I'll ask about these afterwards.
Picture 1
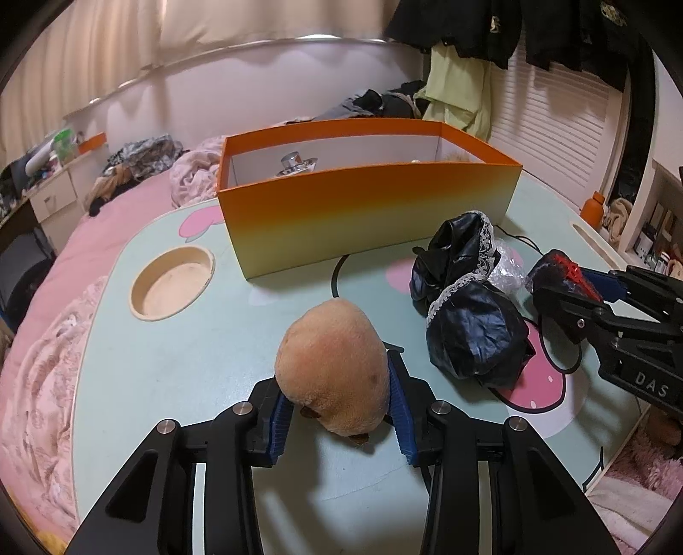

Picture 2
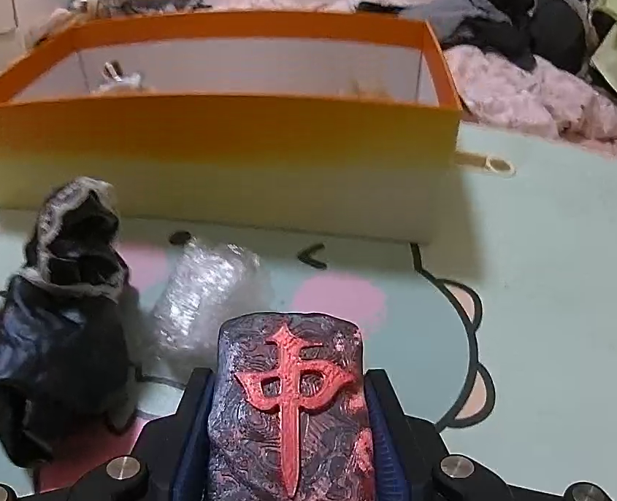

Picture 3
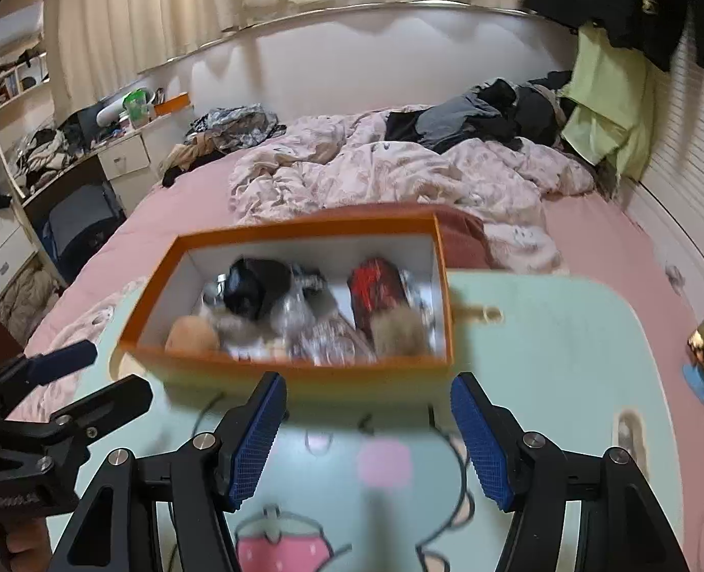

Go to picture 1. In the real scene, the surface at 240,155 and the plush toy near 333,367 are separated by 21 centimetres, point to point.
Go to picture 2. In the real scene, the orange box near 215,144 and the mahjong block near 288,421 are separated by 11 centimetres, point to point.
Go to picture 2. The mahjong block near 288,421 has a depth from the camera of 9 centimetres.
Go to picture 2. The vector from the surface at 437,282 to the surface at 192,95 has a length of 12 centimetres.
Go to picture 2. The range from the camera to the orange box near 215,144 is 17 centimetres.
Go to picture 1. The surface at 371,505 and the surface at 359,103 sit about 128 centimetres from each other.
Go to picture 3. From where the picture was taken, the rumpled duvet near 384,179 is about 61 centimetres away.
